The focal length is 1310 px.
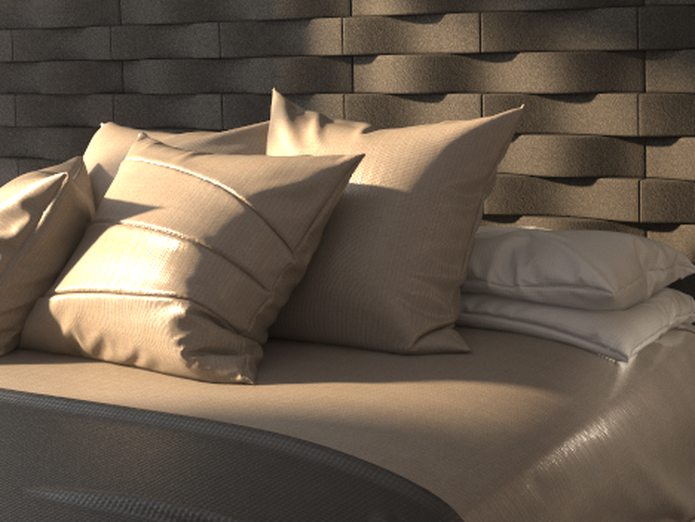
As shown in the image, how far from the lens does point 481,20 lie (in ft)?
10.3

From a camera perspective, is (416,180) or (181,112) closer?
(416,180)

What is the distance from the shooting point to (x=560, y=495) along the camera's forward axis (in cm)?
213

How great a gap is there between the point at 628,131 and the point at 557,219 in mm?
279

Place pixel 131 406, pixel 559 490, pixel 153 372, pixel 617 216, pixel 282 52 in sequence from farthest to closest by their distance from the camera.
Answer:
pixel 282 52 > pixel 617 216 > pixel 153 372 > pixel 131 406 > pixel 559 490

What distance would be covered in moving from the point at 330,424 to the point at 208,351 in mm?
370

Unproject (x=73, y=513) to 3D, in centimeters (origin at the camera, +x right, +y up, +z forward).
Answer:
(-36, -33, 175)

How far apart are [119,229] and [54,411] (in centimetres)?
48

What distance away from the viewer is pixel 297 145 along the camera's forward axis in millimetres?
2792

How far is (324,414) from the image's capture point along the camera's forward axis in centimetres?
219

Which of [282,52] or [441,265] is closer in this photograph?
[441,265]

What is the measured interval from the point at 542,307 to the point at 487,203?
567mm

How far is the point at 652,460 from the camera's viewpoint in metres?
2.43

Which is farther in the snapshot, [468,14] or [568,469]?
[468,14]

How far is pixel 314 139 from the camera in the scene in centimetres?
278

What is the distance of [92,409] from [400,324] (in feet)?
2.15

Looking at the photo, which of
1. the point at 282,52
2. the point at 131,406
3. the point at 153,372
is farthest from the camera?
the point at 282,52

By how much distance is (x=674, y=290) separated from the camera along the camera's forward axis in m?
2.92

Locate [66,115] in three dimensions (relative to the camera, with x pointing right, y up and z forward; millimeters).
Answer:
(-854, 443, 3967)

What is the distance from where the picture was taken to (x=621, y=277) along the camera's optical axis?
2.66 meters

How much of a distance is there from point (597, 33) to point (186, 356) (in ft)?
4.21

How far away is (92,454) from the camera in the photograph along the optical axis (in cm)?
196

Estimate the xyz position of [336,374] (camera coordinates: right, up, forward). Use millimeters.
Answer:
(-20, -206, 2432)
